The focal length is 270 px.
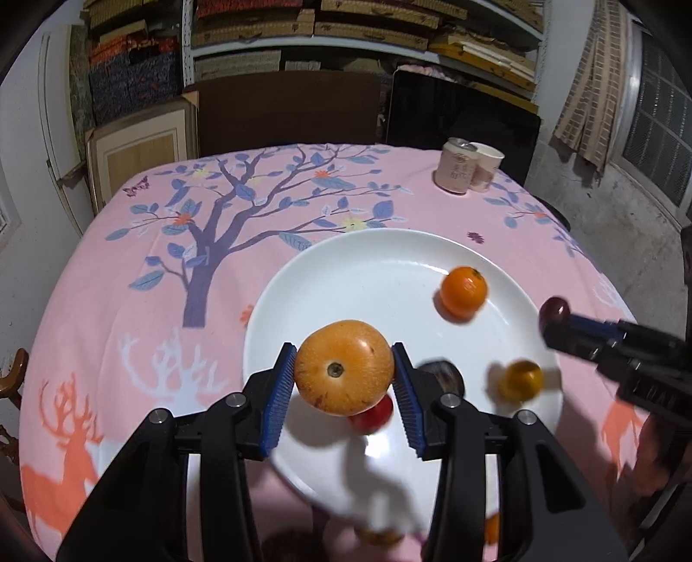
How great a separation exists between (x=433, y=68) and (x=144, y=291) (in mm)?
1475

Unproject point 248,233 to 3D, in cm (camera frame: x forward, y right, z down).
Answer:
(28.8, -10.8, -5.9)

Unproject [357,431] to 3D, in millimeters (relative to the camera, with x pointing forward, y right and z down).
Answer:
(156, 10, 97)

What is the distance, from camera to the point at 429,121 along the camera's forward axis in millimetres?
1037

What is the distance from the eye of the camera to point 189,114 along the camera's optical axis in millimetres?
829

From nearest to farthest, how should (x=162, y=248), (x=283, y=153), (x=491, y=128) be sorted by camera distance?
(x=162, y=248) < (x=283, y=153) < (x=491, y=128)

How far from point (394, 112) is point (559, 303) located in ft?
3.84

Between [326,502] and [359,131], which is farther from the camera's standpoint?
[359,131]

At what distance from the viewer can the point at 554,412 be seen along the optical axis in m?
0.14

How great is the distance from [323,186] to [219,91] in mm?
970

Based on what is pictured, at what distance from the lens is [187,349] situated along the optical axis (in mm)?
191

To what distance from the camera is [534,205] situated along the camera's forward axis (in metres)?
0.43

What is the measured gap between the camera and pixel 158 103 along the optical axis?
0.79 m

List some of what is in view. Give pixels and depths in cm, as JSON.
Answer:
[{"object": "orange mandarin", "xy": [462, 290], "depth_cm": 20.9}, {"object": "large orange fruit", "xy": [344, 373], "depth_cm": 10.4}, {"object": "white plate", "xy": [346, 276], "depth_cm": 24.1}, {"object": "pink tablecloth", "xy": [129, 302], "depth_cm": 20.5}, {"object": "yellow fruit", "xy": [519, 379], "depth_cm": 15.6}]

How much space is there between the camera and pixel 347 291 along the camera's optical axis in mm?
236

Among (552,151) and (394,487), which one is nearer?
(394,487)

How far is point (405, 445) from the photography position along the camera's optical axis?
15.3 centimetres

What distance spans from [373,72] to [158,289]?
4.263 ft
